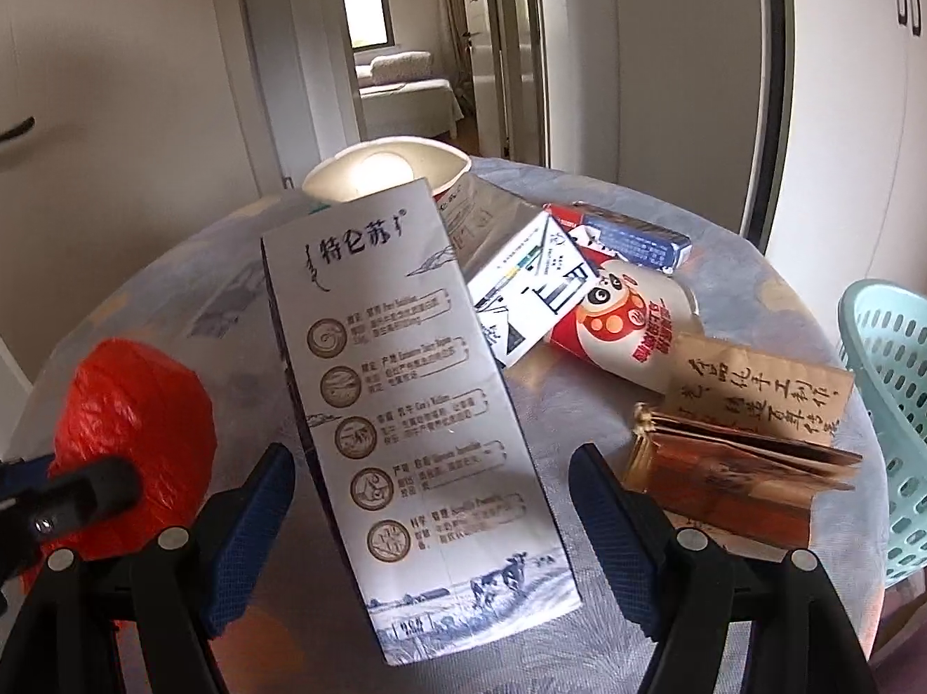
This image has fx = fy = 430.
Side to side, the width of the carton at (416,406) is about 5cm.
